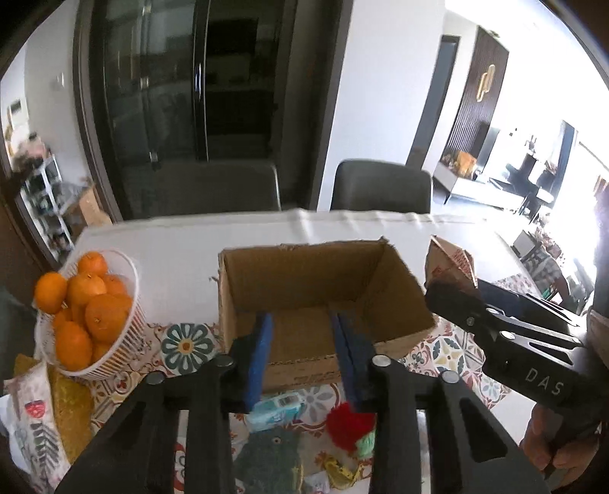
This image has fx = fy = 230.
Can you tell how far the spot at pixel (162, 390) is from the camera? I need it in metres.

Around 0.061 meters

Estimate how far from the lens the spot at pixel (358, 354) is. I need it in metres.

Around 0.087 meters

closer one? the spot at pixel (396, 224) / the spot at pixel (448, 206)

The spot at pixel (396, 224)

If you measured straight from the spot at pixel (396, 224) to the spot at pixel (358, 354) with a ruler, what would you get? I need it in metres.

Around 0.596 meters

